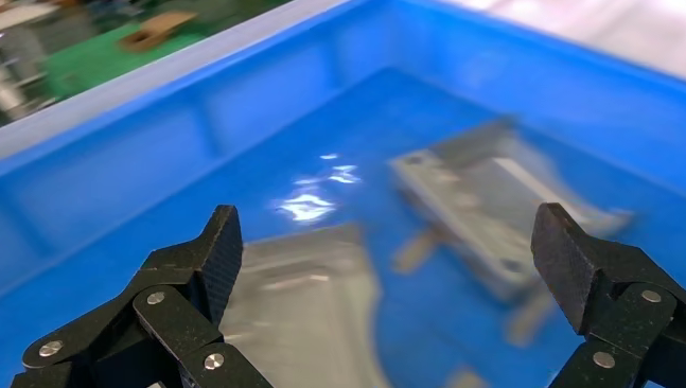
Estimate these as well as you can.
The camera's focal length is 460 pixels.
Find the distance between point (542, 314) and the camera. roughly 24.7 centimetres
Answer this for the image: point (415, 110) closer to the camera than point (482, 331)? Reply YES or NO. NO
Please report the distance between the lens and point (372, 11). roughly 39.8 centimetres
